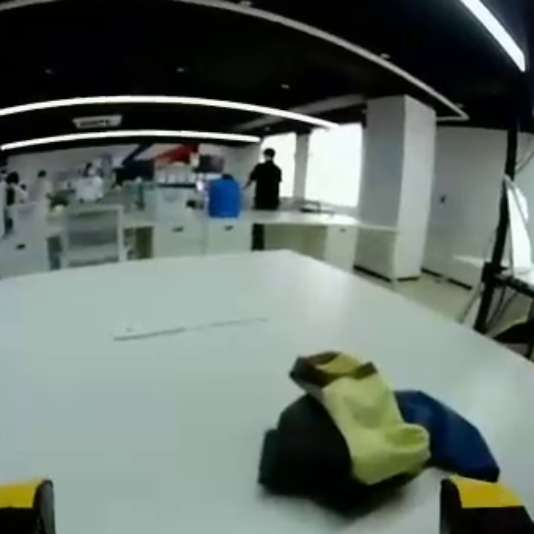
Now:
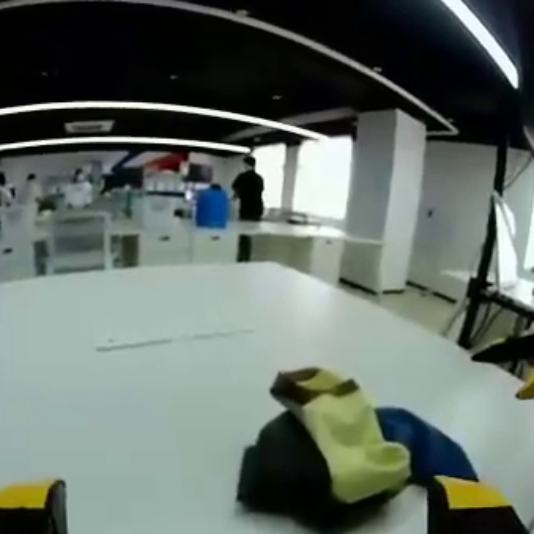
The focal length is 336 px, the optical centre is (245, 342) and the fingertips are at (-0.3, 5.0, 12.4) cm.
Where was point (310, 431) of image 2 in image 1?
[330, 413]
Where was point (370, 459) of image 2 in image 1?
[390, 441]
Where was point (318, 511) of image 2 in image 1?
[339, 492]
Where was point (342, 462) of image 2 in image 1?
[362, 444]
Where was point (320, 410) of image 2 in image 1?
[340, 393]
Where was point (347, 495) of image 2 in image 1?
[367, 477]
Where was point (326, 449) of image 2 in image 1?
[347, 431]
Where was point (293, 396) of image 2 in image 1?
[313, 379]
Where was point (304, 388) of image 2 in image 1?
[323, 371]
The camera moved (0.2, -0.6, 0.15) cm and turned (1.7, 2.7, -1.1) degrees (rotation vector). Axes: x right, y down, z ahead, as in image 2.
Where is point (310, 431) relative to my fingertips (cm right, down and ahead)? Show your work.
Match in image 1: (330, 413)
Lens distortion: small
With the camera's turn undone = (330, 413) rotated by (-1.7, -2.7, 1.1) degrees = (312, 424)
Disparity in y = 424 - 431 = -7 px, too small to triangulate
Depth ~ 30.4 cm
Right of the camera ~ 6.1 cm
Down from the camera ~ 8.4 cm
From the fingertips = (right, down, depth) - fingertips = (6.1, 8.4, 30.4) - (-0.3, 5.0, 12.4) = (6.4, 3.4, 18.0) cm
Would closing now pinch that exact spot? no
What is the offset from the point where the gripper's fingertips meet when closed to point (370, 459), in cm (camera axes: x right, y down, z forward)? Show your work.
Match in image 1: (390, 441)
Lens distortion: too large to triangulate
Depth ~ 26.7 cm
Right of the camera ~ 11.0 cm
Down from the camera ~ 10.3 cm
From the fingertips = (right, down, depth) - fingertips = (11.0, 10.3, 26.7) - (-0.3, 5.0, 12.4) = (11.3, 5.3, 14.3) cm
Would closing now pinch that exact spot? no
